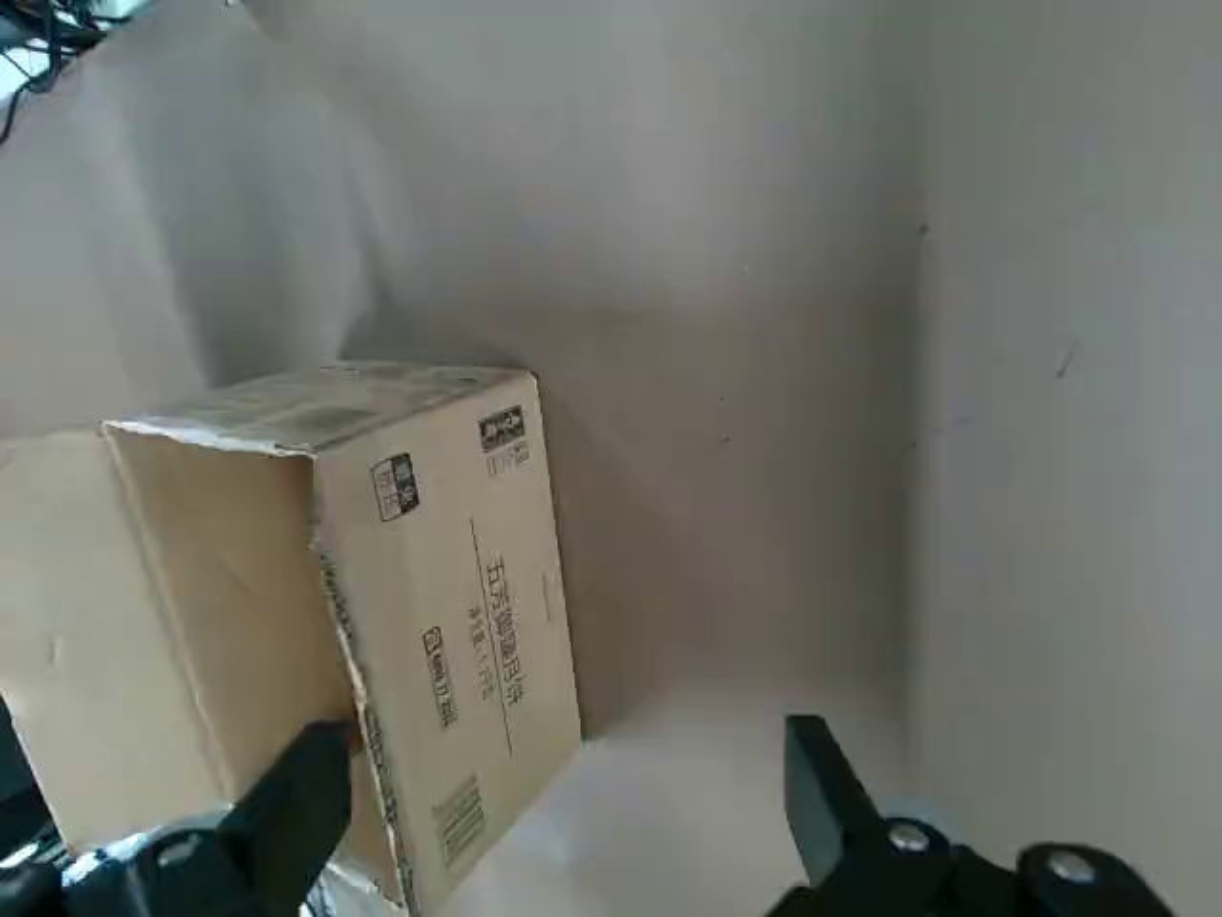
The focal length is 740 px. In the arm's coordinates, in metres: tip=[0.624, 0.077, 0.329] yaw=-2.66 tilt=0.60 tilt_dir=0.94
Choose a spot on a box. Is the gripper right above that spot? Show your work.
Box: at (409, 593)
Where the gripper would land: (900, 380)
Error right in the image ≈ -0.243 m
Error up in the image ≈ -0.133 m
Image right, in the arm's axes = (cos(yaw), sin(yaw)) = (cos(-2.66), sin(-2.66)) = (-0.886, -0.463)
Image up, in the arm's axes = (-sin(yaw), cos(yaw)) = (0.463, -0.886)
Move = error right × image right + error up × image up = -0.243 × (-0.886, -0.463) + (-0.133) × (0.463, -0.886) = (0.154, 0.230) m
New position = tip + move = (0.624, 0.077) + (0.154, 0.230) = (0.778, 0.307) m
Length of the move = √(0.154² + 0.230²) = 0.277 m
Lined up (within 0.02 m)? 0.277 ≥ 0.02, so no
